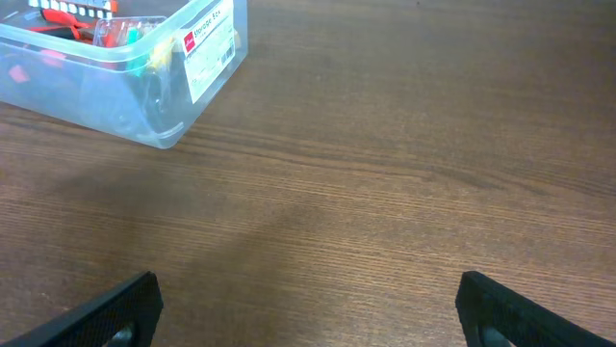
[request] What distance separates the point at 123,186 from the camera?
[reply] I'd say 24.4 centimeters.
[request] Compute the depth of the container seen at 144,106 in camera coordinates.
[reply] 21.7 centimeters, roughly.
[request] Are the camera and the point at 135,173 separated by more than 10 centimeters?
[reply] yes
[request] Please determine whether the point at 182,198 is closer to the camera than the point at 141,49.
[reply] no
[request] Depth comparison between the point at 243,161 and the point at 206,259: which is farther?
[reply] It would be the point at 243,161.
